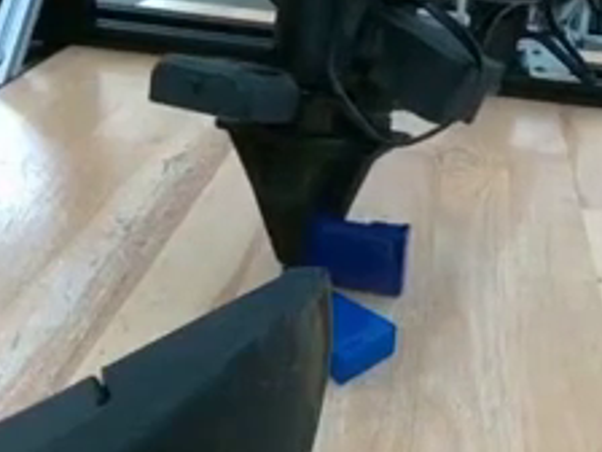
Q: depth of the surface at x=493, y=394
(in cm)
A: Its depth is about 38.1 centimetres.
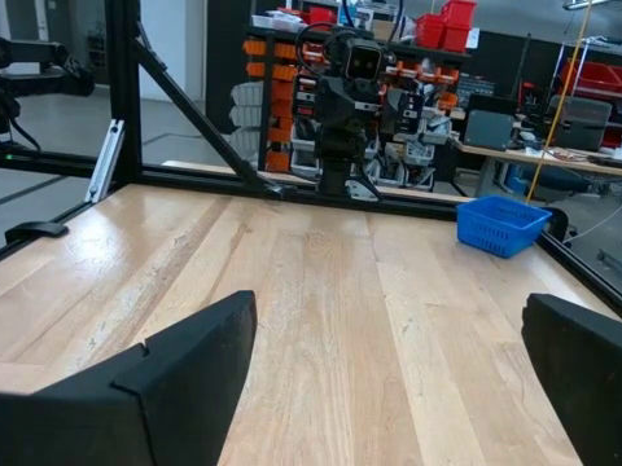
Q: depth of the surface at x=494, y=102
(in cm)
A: Its depth is about 194.6 centimetres.
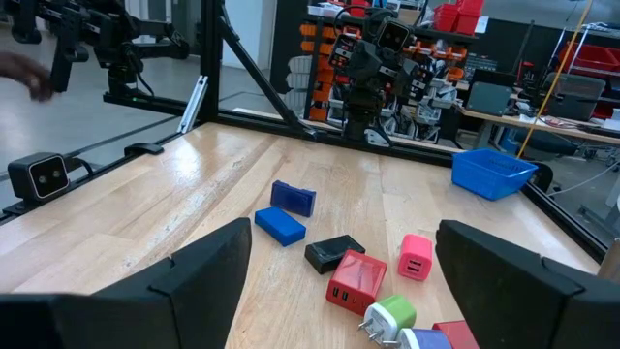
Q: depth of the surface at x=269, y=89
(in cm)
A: Its depth is about 72.7 centimetres.
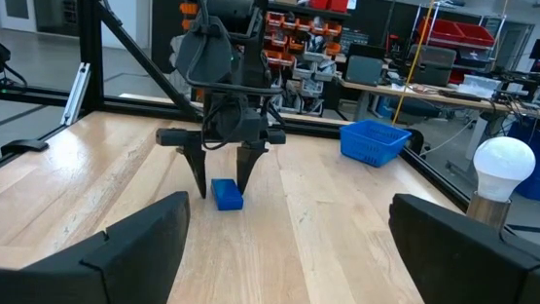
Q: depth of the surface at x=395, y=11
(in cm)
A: Its depth is about 338.2 centimetres.
